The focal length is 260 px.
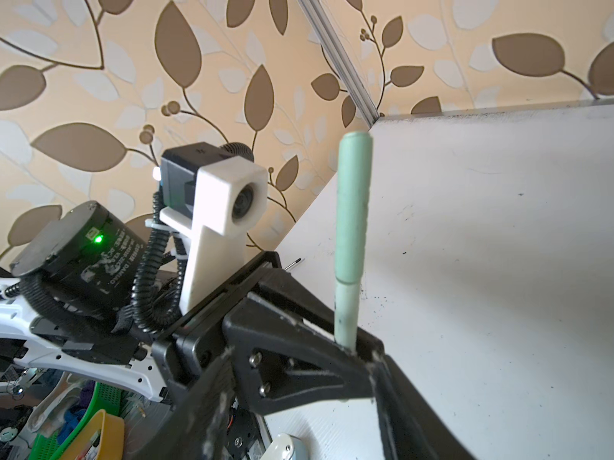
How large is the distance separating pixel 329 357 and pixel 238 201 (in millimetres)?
84

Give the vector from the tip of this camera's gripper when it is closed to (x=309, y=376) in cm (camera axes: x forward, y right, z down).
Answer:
(5.0, 0.4, 2.9)

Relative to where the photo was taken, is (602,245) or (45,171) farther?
(45,171)

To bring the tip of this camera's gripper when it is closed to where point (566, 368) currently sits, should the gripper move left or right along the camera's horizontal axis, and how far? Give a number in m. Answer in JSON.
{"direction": "right", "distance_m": 0.268}

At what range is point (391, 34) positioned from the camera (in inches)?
23.30

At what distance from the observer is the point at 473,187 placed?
1.506ft

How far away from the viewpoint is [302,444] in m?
0.38

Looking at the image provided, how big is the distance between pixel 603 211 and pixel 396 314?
0.930 feet

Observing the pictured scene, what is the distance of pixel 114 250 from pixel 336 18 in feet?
2.48

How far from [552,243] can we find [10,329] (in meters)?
0.61

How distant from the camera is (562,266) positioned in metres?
0.32

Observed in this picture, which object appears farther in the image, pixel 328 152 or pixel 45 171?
pixel 328 152

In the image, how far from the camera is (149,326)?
0.472ft

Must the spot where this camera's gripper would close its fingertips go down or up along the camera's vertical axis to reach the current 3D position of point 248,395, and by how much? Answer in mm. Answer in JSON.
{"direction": "down", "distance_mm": 41}

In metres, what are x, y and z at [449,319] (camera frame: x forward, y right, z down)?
(0.364, 0.197, 0.115)

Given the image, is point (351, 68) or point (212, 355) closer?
point (212, 355)

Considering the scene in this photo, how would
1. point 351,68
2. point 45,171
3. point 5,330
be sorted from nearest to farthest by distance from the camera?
point 5,330 → point 45,171 → point 351,68

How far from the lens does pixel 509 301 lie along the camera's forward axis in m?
0.33

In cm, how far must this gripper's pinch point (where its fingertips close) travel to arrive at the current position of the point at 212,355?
6.1

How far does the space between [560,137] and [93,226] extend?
0.61 m

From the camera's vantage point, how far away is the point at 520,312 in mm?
320

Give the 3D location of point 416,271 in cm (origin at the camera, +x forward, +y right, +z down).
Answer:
(43.5, 18.2, 6.4)

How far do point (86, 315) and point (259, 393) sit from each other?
0.411 feet

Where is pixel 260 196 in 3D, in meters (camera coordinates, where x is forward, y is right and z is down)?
(0.139, -0.025, -0.017)

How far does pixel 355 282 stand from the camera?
114mm

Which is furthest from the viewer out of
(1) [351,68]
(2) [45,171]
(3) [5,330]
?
(1) [351,68]

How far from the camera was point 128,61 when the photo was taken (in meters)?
0.53
